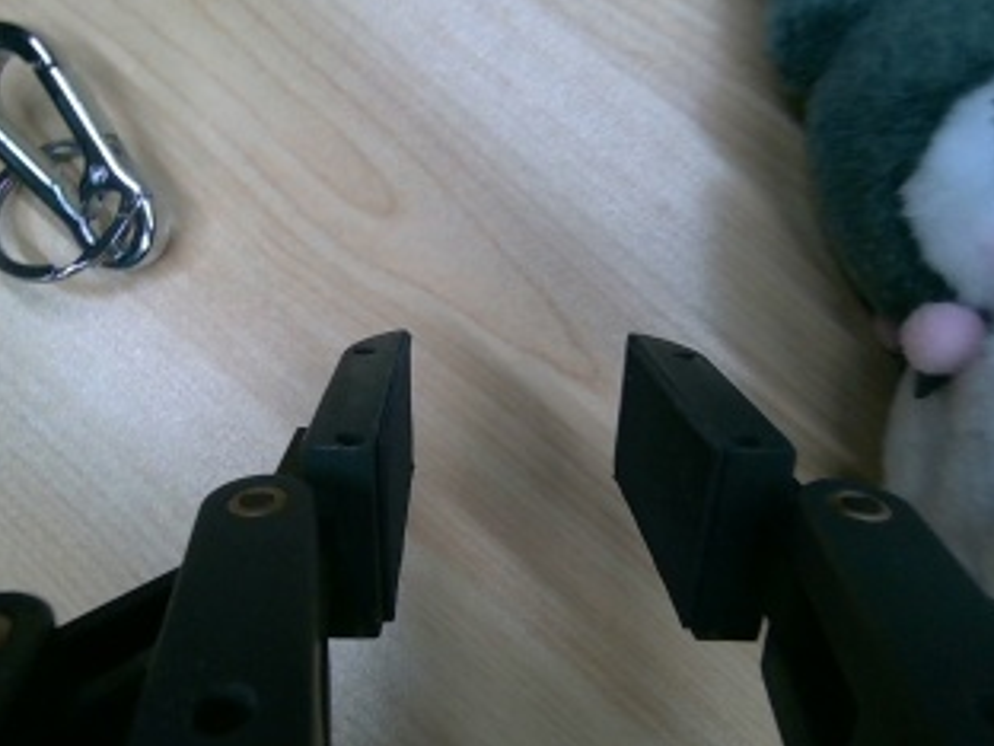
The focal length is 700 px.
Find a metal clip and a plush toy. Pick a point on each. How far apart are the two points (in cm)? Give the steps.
Metal clip: at (103, 205), depth ≈ 12.5 cm
Plush toy: at (966, 81), depth ≈ 8.7 cm
Gap across the image ≈ 12.9 cm
Depth gap = 12.5 - 8.7 = 3.8 cm
Straight-line distance = √(gap across the image² + depth gap²) = √(12.9² + 3.8²) = 13.4 cm
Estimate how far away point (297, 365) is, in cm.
12.7
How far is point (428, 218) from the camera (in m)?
0.128
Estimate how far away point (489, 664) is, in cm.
12.1
